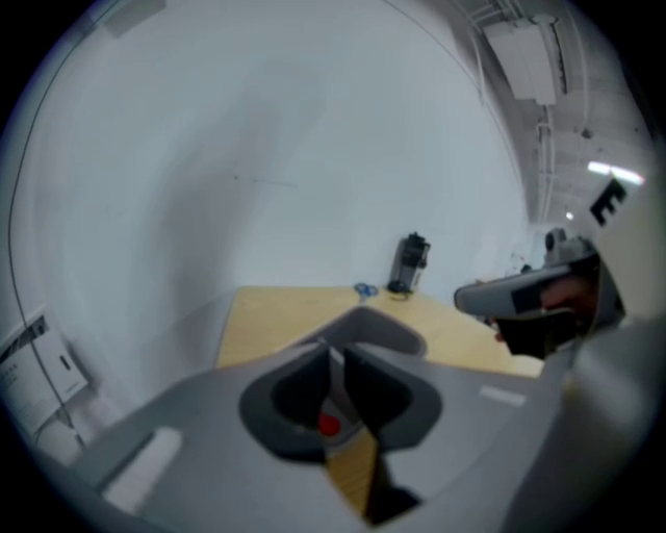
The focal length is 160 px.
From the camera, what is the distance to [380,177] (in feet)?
1.32

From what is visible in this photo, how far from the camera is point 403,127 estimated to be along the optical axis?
378 millimetres

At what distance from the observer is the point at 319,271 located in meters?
0.41

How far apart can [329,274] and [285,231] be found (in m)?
0.16

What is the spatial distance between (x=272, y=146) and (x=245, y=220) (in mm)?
171

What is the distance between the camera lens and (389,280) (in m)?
0.54

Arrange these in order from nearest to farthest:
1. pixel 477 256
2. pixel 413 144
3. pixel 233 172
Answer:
pixel 233 172 < pixel 413 144 < pixel 477 256

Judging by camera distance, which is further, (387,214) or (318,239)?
(387,214)

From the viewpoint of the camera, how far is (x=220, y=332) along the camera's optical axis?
0.34 m

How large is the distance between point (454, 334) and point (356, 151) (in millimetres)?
507

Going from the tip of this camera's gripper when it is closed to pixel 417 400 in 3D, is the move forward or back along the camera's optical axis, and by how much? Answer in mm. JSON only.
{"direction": "back", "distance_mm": 72}

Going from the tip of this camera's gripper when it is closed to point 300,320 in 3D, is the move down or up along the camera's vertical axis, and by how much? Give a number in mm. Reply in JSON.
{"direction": "down", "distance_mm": 42}

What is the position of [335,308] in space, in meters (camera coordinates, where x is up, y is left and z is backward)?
(-0.090, -0.003, -0.333)

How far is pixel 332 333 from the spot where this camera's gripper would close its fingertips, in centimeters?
4.6

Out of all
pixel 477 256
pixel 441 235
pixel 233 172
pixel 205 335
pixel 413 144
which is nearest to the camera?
pixel 233 172

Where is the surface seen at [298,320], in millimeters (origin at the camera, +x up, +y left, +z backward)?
(-95, 65, -270)

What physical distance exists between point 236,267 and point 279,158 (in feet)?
0.84

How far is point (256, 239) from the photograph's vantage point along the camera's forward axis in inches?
12.75

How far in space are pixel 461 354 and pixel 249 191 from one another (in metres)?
0.53

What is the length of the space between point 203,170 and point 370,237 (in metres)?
0.45

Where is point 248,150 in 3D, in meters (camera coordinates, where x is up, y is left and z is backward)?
(0.243, 0.178, -0.256)

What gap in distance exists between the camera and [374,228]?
44.5 centimetres

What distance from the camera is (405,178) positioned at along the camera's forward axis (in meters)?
0.44

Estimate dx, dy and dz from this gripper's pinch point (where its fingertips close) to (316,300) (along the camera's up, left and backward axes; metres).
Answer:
(-0.022, 0.048, -0.242)

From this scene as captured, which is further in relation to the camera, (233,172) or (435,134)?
(435,134)

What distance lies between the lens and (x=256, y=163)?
27.4 cm

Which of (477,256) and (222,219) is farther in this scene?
(477,256)
